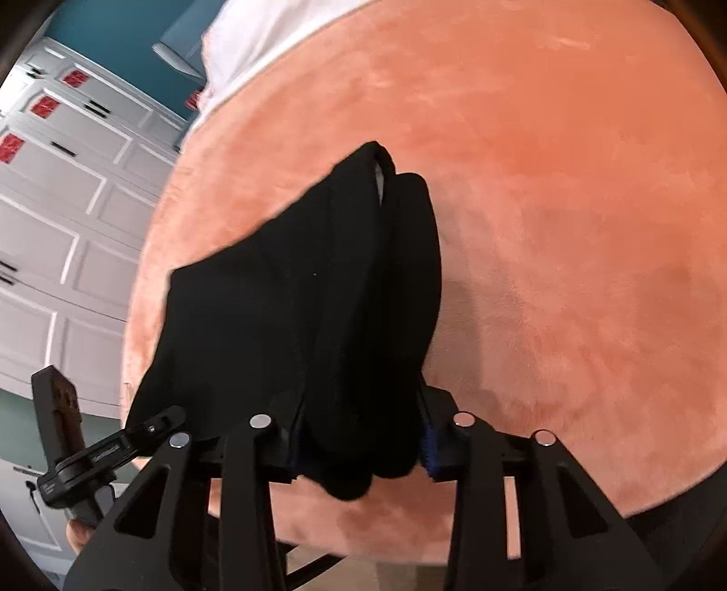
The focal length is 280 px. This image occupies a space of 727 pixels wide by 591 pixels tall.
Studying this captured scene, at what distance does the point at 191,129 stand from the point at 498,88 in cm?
142.3

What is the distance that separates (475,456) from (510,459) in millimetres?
13

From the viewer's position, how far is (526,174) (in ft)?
0.542

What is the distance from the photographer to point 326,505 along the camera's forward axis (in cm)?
16.4

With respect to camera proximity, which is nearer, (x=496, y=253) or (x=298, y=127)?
(x=496, y=253)

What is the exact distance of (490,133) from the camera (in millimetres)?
190

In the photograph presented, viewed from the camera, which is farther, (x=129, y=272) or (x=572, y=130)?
(x=129, y=272)

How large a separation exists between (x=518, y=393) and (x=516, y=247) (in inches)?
3.61

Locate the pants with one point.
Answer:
(273, 318)

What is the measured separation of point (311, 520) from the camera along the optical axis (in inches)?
6.50

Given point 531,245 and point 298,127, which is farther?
point 298,127

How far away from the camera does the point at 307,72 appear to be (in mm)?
458

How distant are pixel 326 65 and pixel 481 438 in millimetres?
640

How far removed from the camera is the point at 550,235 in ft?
0.484

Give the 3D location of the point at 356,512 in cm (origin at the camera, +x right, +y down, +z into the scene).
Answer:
(-0.4, 14.5, 15.2)

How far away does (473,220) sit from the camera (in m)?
0.180

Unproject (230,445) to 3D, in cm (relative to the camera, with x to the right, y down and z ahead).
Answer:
(-3.7, 4.1, 6.6)

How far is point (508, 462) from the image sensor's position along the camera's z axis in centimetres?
6.2
